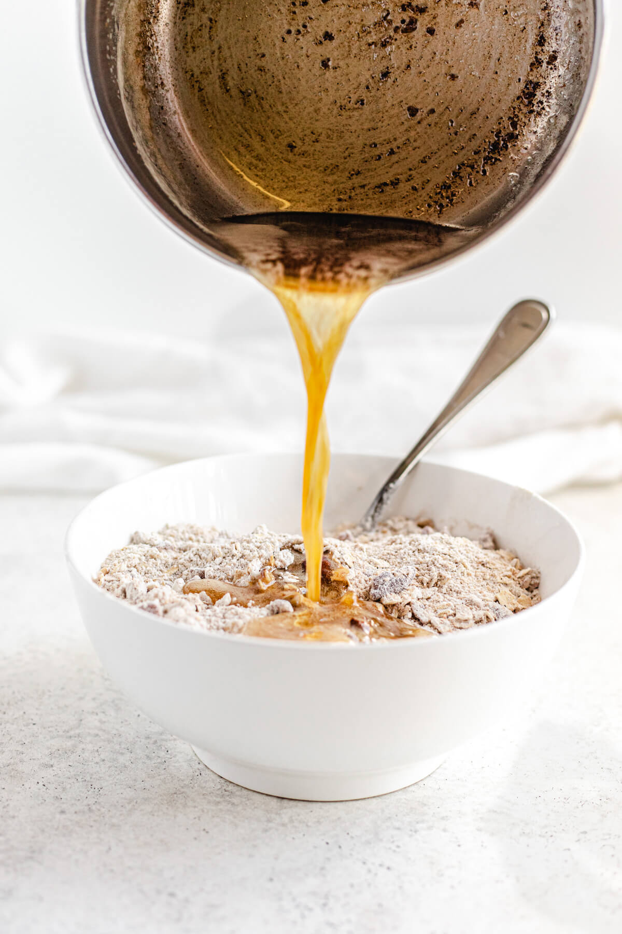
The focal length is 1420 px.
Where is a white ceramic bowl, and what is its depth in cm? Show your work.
Location: (320, 682)
Edges: (85, 618), (555, 644)
Size in the image = √((555 − 85)² + (644 − 618)²) = 471 px
Physical size ≈ 14.9 cm
Depth = focal length × physical size / size in the image = 1420 × 14.9 / 471 = 44.9 cm
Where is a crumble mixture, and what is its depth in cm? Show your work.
Location: (352, 576)
Edges: (99, 576), (535, 584)
Size in the image = √((535 − 99)² + (584 − 576)²) = 436 px
Physical size ≈ 16.2 cm
Depth = focal length × physical size / size in the image = 1420 × 16.2 / 436 = 52.8 cm
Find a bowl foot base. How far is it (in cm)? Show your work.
Location: (317, 780)
Edges: (201, 761), (429, 774)
Size in the image = √((429 − 201)² + (774 − 761)²) = 228 px
Physical size ≈ 7.7 cm
Depth = focal length × physical size / size in the image = 1420 × 7.7 / 228 = 48.0 cm
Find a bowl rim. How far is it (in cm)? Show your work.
Location: (324, 645)
Edges: (67, 555), (578, 578)
Size in the image = √((578 − 67)² + (578 − 555)²) = 512 px
Physical size ≈ 15.6 cm
Depth = focal length × physical size / size in the image = 1420 × 15.6 / 512 = 43.3 cm
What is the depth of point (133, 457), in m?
0.787
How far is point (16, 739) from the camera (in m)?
0.521
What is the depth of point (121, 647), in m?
0.456
